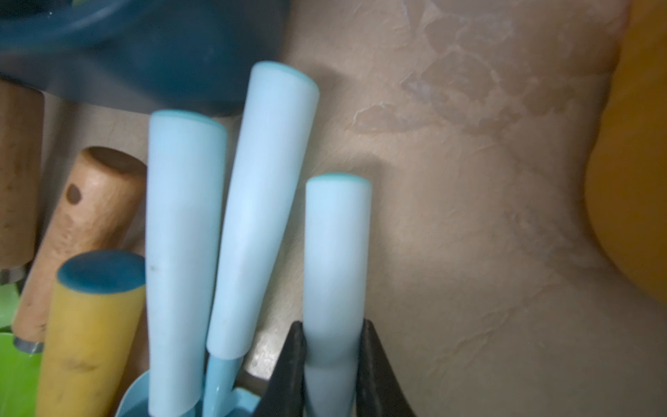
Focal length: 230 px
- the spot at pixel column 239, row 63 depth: 94 mm.
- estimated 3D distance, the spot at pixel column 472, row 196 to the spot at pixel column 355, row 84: 71 mm.
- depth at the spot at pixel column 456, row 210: 101 mm.
